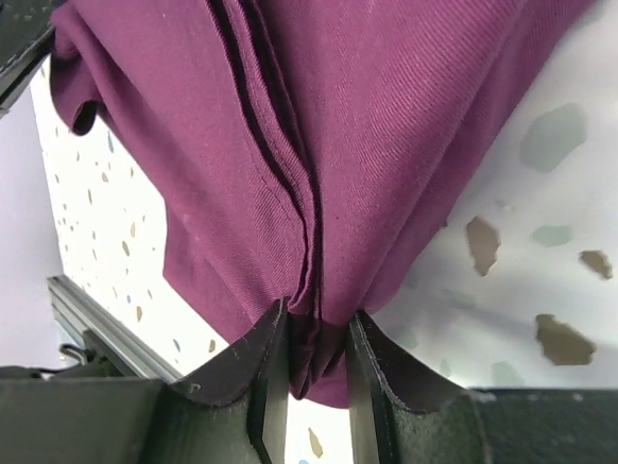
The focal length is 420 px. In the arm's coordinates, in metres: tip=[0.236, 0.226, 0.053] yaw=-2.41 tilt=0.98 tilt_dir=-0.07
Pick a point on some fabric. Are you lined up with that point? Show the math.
Fabric: at (310, 137)
Where the gripper would land if it went straight down: (395, 286)
Error right in the image: about -0.002 m
Error up in the image: about 0.059 m
Image right, in the arm's axes = (cos(yaw), sin(yaw)) = (cos(-2.41), sin(-2.41)) = (-0.744, -0.668)
Image up, in the arm's axes = (-sin(yaw), cos(yaw)) = (0.668, -0.744)
Move = error right * image right + error up * image up = -0.002 * (-0.744, -0.668) + 0.059 * (0.668, -0.744) = (0.041, -0.043) m
Target = tip + move = (0.236, 0.226) + (0.041, -0.043) = (0.277, 0.183) m
Length of the move = sqrt(0.041^2 + (-0.043)^2) = 0.059 m
Lined up (within 0.02 m)? 0.059 >= 0.02, so no
